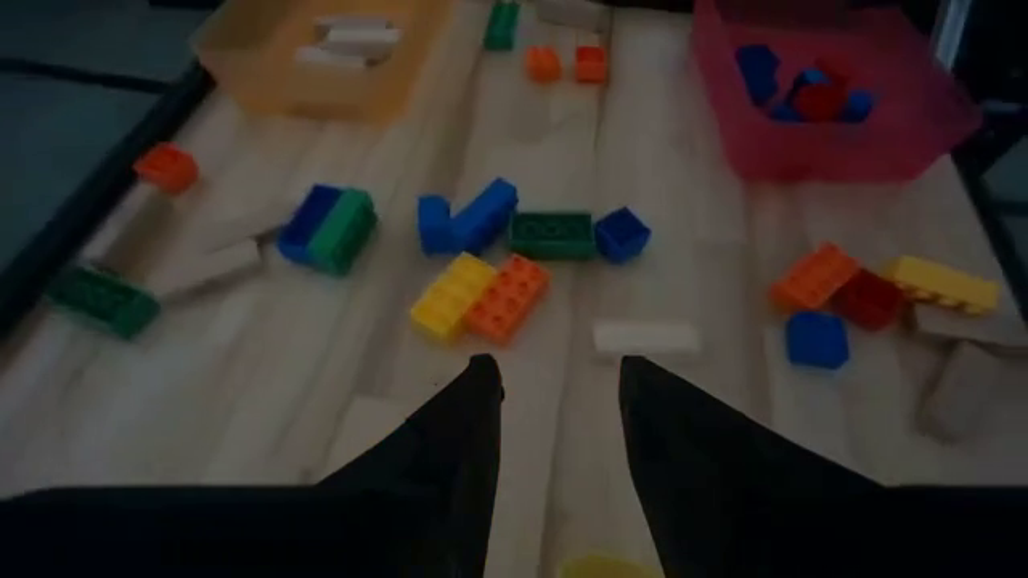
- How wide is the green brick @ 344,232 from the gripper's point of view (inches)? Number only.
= 1.3
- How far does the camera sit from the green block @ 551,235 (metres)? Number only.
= 0.394
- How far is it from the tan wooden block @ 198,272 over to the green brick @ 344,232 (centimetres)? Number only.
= 11.0
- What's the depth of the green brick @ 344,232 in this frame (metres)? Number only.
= 0.381
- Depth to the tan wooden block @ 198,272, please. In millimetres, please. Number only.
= 376
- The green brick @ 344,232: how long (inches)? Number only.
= 2.6
